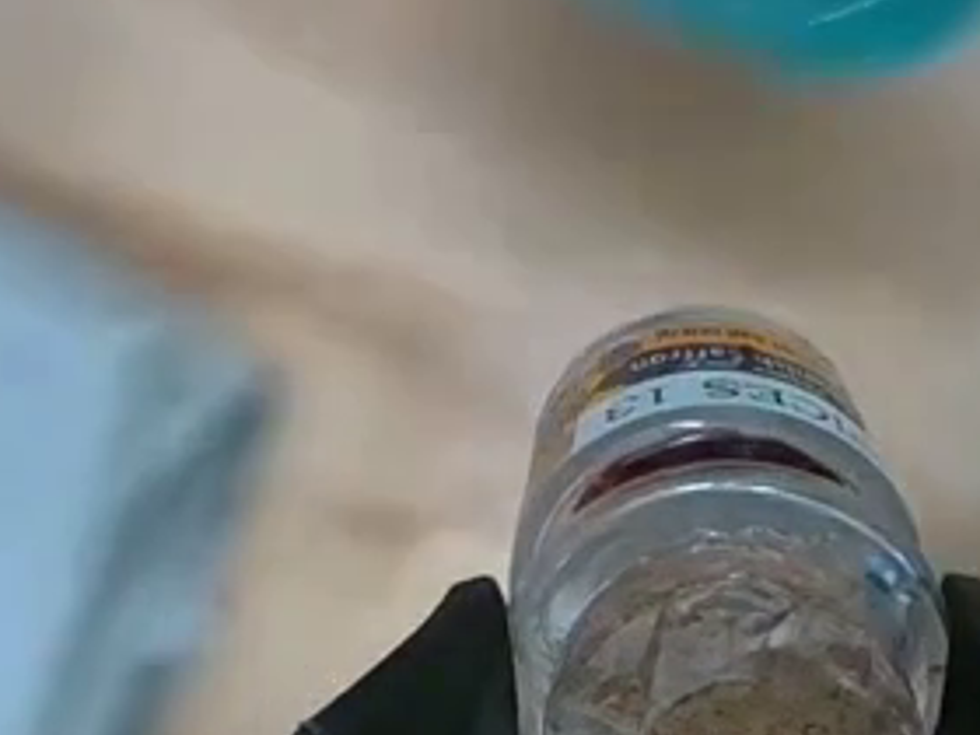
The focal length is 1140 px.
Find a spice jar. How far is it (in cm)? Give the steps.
Position in the image: (729, 589)
Opposite edges: (513, 609), (935, 575)
Span in pixels = √((935 - 513)² + (609 - 575)²) = 423 px
Real span ≈ 3.6 cm
Distance from the camera = focal length × real span / span in pixels = 1140 × 3.6 / 423 = 9.7 cm
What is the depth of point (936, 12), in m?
0.236
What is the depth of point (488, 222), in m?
0.255
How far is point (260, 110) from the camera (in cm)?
25.2
